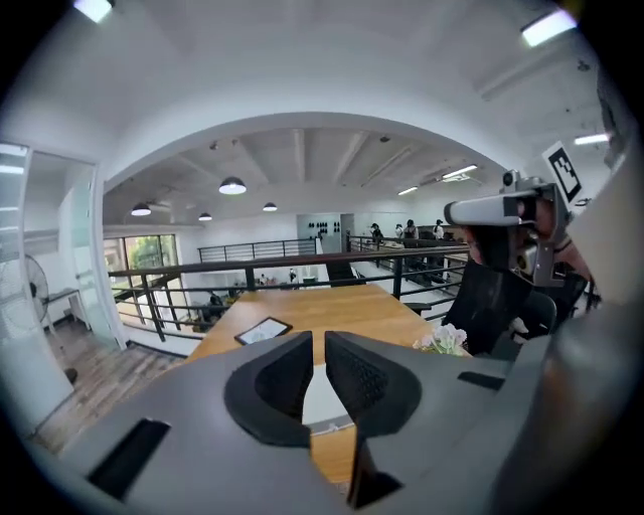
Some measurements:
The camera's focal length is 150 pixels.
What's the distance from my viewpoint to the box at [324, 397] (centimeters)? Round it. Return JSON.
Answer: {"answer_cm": 25}
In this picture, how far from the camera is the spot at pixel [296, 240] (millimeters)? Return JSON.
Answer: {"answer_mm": 6985}
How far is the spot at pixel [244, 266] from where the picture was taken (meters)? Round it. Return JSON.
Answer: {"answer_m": 1.12}
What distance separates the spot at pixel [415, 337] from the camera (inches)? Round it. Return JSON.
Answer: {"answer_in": 20}
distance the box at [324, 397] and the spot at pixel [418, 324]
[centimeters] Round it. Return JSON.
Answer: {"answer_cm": 54}
